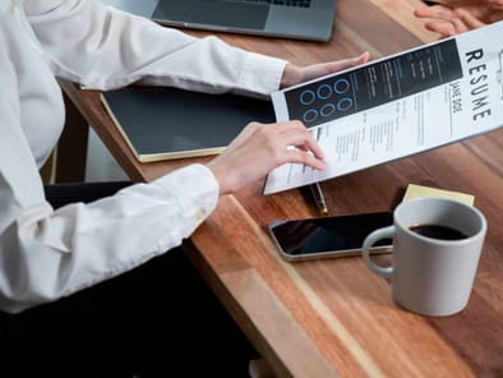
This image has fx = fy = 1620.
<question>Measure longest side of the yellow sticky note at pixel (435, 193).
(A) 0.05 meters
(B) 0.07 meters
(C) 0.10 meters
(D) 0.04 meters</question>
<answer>(B) 0.07 meters</answer>
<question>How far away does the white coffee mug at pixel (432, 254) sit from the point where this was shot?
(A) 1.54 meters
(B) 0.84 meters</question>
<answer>(A) 1.54 meters</answer>
